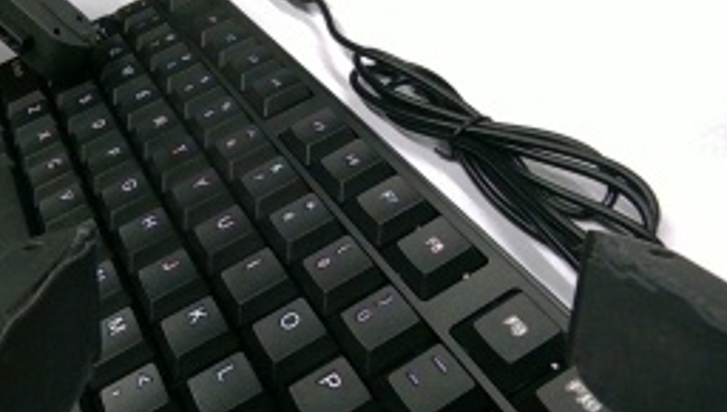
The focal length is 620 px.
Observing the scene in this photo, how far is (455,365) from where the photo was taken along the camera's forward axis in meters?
0.133

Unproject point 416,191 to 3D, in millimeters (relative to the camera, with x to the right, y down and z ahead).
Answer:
(13, -4, 166)

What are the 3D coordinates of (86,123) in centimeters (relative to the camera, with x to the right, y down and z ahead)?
(-9.8, -2.9, 20.8)

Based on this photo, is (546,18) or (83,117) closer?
(83,117)

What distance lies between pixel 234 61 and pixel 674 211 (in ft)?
0.479

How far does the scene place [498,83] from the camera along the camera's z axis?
0.755ft

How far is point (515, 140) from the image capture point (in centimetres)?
19.3

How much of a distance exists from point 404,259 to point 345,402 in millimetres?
39

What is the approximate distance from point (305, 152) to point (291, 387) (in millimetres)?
75

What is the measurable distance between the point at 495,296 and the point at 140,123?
0.130 m

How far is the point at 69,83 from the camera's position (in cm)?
22.7

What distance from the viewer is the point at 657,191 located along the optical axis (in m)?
0.190

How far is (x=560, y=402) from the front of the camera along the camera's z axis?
0.412ft

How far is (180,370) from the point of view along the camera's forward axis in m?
0.140

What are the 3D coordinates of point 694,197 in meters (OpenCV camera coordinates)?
(0.091, -0.002, 0.187)

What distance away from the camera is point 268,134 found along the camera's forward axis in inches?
7.69

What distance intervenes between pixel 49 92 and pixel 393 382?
0.598 ft

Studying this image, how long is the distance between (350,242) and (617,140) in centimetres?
9.9

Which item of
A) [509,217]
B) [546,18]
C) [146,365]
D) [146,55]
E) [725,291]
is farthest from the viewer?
[546,18]

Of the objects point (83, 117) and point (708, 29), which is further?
point (708, 29)

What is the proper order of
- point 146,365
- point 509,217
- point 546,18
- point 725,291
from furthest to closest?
point 546,18
point 509,217
point 146,365
point 725,291

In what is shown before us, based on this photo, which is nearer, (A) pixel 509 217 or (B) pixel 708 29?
(A) pixel 509 217

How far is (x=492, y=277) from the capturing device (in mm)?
151
